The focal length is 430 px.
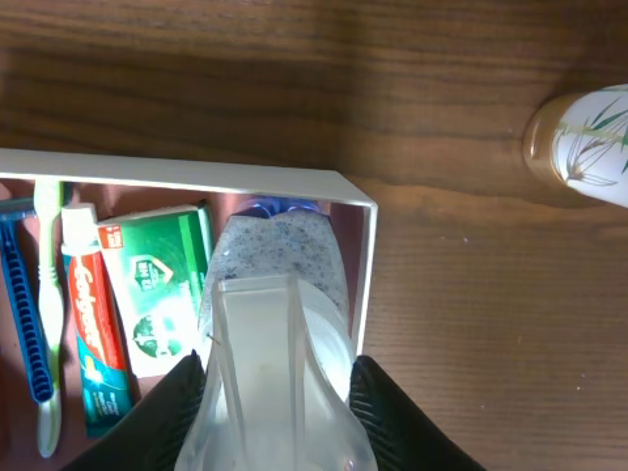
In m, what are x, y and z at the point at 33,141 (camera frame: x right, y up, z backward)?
(-0.147, 0.049, -0.210)

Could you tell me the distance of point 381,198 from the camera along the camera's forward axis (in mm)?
236

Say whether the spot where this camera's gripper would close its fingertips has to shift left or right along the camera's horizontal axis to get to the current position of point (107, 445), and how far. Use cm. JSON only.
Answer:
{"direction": "left", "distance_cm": 2.0}

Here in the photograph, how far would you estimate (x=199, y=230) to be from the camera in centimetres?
20.2

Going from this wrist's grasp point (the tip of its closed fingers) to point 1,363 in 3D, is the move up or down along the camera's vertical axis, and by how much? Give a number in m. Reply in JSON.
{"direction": "down", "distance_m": 0.041}

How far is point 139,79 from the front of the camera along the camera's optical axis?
20.8 centimetres

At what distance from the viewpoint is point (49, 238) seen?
206 mm

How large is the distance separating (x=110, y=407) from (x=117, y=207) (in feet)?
0.393

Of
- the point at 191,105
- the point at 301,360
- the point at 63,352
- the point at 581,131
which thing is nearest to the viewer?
the point at 301,360

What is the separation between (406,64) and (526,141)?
76mm

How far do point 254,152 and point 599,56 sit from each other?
183 millimetres

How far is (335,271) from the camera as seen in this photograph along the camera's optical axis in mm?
136

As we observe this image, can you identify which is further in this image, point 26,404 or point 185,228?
point 26,404

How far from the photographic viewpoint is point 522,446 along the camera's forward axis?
28.7 cm

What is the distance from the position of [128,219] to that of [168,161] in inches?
1.40

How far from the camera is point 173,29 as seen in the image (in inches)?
8.01

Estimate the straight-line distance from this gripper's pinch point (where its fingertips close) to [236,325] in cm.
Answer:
1.7

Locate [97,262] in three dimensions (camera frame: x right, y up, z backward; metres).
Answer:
(-0.110, -0.014, -0.207)

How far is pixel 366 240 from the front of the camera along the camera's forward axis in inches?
5.70

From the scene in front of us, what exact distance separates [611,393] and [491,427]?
0.252 feet

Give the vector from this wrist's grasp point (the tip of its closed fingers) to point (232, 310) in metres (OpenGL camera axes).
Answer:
(-0.011, 0.017, -0.004)

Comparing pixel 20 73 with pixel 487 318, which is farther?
pixel 487 318

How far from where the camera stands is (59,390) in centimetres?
23.7

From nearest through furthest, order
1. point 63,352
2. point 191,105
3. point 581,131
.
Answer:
1. point 581,131
2. point 191,105
3. point 63,352

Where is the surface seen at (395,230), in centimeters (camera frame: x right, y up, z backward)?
(4.5, 0.3, -24.1)

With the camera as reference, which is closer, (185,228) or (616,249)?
(185,228)

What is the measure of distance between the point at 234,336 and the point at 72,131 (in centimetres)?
17.6
